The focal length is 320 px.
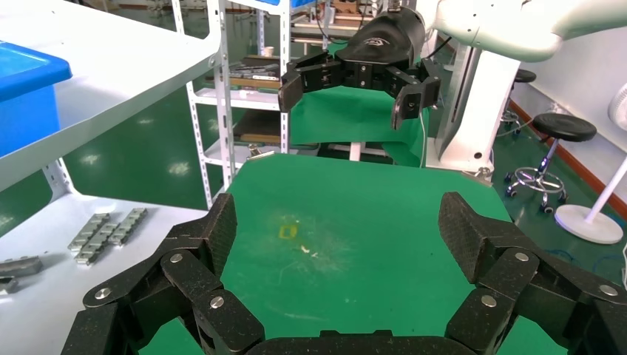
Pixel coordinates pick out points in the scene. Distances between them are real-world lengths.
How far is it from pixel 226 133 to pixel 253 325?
0.62 meters

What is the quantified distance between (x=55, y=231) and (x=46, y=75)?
0.60 metres

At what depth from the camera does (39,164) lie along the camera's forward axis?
0.901 ft

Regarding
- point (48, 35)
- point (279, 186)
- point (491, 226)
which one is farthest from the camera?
point (279, 186)

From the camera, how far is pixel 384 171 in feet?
2.58

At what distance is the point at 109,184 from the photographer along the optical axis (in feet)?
6.85

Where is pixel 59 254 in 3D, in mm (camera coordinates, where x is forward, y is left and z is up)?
(645, 516, -149)

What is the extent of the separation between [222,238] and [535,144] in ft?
11.56

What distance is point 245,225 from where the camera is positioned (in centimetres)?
59.7

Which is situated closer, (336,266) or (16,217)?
(336,266)

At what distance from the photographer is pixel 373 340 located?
72mm

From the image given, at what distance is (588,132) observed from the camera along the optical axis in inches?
72.12

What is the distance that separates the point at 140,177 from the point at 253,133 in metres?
1.01

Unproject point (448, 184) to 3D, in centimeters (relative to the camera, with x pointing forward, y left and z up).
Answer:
(75.8, -31.6, -0.7)

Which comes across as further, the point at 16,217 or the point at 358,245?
the point at 16,217

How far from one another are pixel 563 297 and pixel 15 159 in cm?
35.1

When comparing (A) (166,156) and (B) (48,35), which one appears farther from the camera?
(A) (166,156)

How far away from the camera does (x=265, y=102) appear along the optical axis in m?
1.45

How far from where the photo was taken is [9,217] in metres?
1.76

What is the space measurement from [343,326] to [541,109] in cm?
358.5

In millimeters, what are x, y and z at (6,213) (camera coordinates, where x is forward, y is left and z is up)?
(1785, 1723, -178)

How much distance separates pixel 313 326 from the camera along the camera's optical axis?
0.44 metres

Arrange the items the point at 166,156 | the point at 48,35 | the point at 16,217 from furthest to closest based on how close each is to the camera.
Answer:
the point at 166,156, the point at 16,217, the point at 48,35
